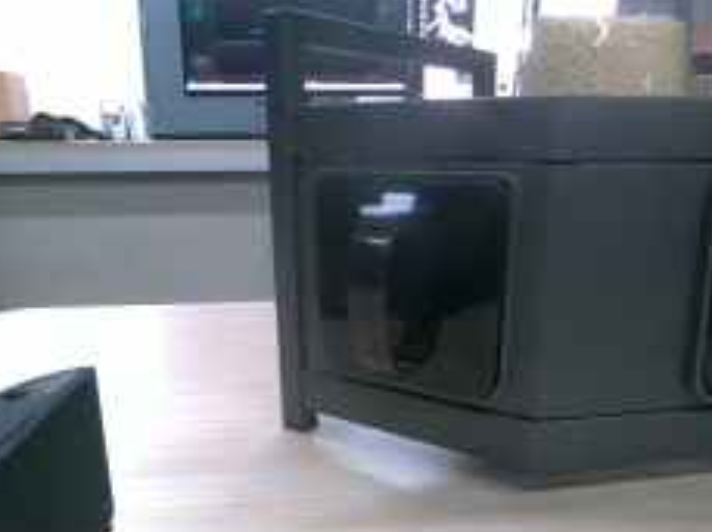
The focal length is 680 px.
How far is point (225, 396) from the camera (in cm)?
29.9
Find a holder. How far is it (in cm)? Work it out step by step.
Location: (617, 331)
Edges: (608, 464), (652, 100)
Size in pixels = sqrt((652 - 608)**2 + (464 - 100)**2) = 367 px
Physical size ~ 10.6 cm
Distance from the camera = focal length * physical size / size in pixels = 680 * 10.6 / 367 = 19.6 cm
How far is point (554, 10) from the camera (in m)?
0.274
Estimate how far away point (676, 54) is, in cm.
25.8
